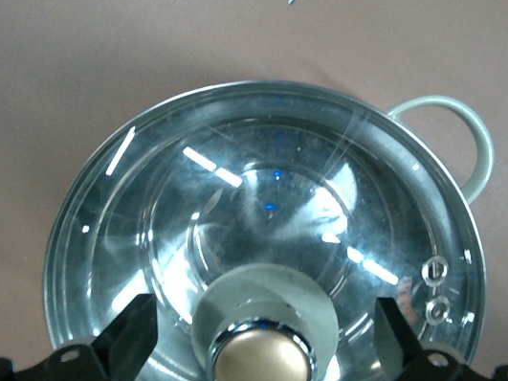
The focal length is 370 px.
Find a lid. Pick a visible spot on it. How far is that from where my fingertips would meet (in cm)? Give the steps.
Where the fingertips would meet: pixel (266, 316), depth ≈ 16.4 cm
Lid: pixel (294, 176), depth ≈ 28.6 cm
Forward = object depth - fingertip depth = 28.6 - 16.4 = 12.2 cm
Right of the fingertips ≈ 1.4 cm
Down from the fingertips ≈ -6.2 cm
Straight-line distance = √(forward² + right² + down²) = √(12.2² + 1.4² + (-6.2)²) = 13.8 cm
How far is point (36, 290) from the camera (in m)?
0.340
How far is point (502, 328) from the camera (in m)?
0.352
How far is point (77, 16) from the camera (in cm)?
30.3
